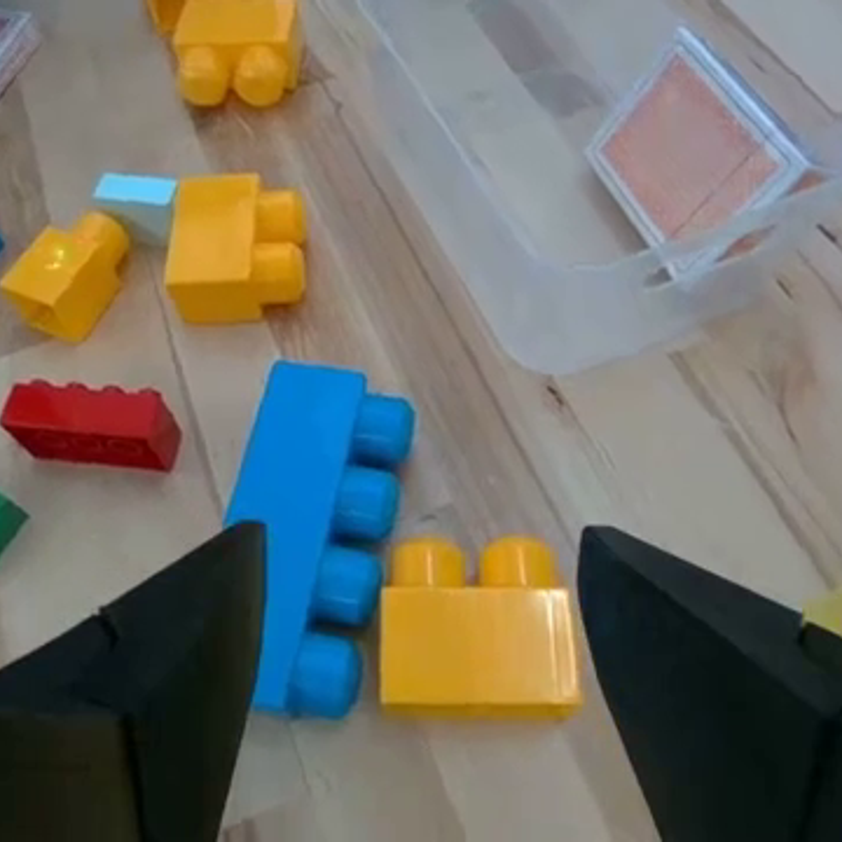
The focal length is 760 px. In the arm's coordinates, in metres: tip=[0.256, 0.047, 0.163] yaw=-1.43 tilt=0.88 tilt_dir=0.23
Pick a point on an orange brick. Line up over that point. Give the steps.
Orange brick: pixel (478, 649)
Going straight down, the gripper lands at: (434, 729)
Gap right in the image ≈ 0.015 m
Gap up in the image ≈ 0.021 m
Image right, in the arm's axes = (cos(yaw), sin(yaw)) = (cos(-1.43), sin(-1.43)) = (0.140, -0.990)
Image up, in the arm's axes = (-sin(yaw), cos(yaw)) = (0.990, 0.140)
Move = gap right * image right + gap up * image up = 0.015 * (0.140, -0.990) + 0.021 * (0.990, 0.140) = (0.023, -0.012) m
Goal = tip + move = (0.256, 0.047) + (0.023, -0.012) = (0.279, 0.035) m
Distance to move = sqrt(0.023^2 + (-0.012)^2) = 0.026 m
Lined up before the move (within 0.02 m)? 0.026 >= 0.02, so no
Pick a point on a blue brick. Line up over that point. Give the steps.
Blue brick: pixel (316, 527)
Going straight down, the gripper lands at: (434, 729)
Gap right in the image ≈ -0.038 m
Gap up in the image ≈ 0.065 m
Image right, in the arm's axes = (cos(yaw), sin(yaw)) = (cos(-1.43), sin(-1.43)) = (0.140, -0.990)
Image up, in the arm's axes = (-sin(yaw), cos(yaw)) = (0.990, 0.140)
Move = gap right * image right + gap up * image up = -0.038 * (0.140, -0.990) + 0.065 * (0.990, 0.140) = (0.059, 0.047) m
Goal = tip + move = (0.256, 0.047) + (0.059, 0.047) = (0.315, 0.094) m
Distance to move = sqrt(0.059^2 + 0.047^2) = 0.075 m
Lined up before the move (within 0.02 m)? 0.075 >= 0.02, so no
